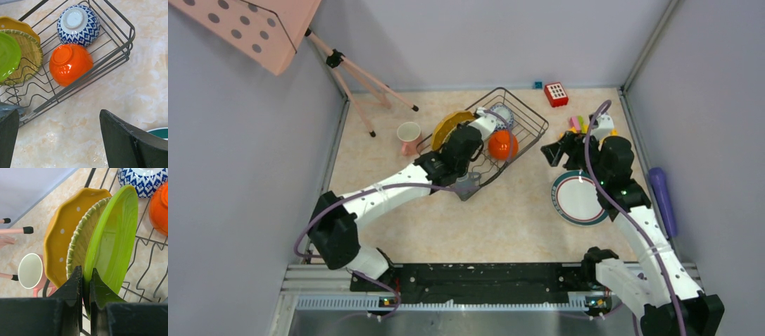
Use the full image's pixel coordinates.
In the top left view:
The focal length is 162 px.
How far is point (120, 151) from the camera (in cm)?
9.8
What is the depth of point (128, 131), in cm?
9.3
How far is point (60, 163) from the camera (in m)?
0.36
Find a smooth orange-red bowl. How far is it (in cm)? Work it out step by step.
Location: (70, 64)
Edges: (51, 75), (85, 49)
Apparent span = sqrt((85 - 51)**2 + (75 - 49)**2) = 43 px
Actual span ~ 10.0 cm
Depth = focal length * actual span / apparent span = 162 * 10.0 / 43 = 37.7 cm
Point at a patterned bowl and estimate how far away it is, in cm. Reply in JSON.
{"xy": [78, 25], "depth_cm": 37.8}
